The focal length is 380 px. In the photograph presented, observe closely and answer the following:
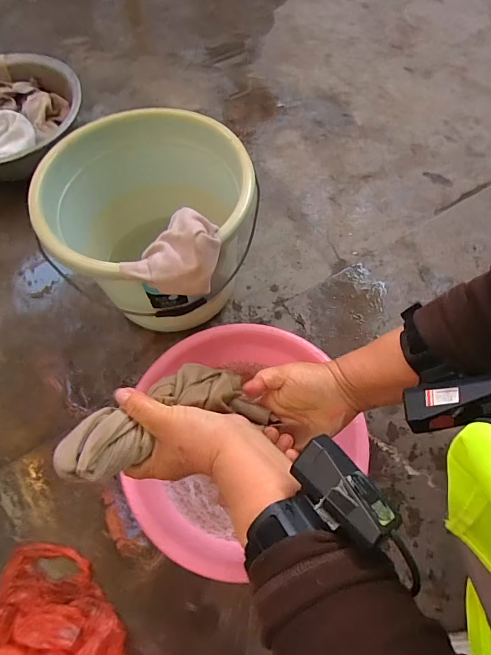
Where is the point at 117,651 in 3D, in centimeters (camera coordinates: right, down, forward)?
(-16.6, 42.1, 50.2)

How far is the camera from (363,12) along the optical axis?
4.231 feet

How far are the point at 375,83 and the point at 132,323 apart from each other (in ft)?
3.273

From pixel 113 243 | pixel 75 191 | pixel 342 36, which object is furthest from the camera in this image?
pixel 342 36

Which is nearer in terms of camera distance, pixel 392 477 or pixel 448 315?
pixel 448 315

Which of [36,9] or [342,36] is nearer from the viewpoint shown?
[342,36]

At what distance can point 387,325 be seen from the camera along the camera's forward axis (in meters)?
0.743

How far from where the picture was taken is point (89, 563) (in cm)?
57.1

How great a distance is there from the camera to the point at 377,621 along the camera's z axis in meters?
0.200

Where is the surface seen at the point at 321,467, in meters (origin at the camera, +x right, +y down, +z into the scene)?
(0.049, 0.090, 0.249)

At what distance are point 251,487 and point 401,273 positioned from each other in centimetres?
65.6

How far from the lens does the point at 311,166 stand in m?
0.966

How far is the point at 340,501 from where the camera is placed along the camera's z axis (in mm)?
238

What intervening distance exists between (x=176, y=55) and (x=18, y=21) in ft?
2.257

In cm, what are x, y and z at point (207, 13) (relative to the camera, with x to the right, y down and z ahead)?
(-12.8, -105.1, 129.0)

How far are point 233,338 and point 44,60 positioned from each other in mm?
910

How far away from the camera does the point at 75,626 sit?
1.714 ft

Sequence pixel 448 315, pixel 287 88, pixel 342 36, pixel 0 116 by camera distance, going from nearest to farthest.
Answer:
pixel 448 315 → pixel 0 116 → pixel 287 88 → pixel 342 36

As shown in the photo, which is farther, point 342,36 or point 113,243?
point 342,36

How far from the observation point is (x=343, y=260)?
2.704 feet

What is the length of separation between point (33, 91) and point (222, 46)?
612mm

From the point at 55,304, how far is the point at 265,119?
2.412 feet

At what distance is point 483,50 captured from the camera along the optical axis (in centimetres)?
120.9
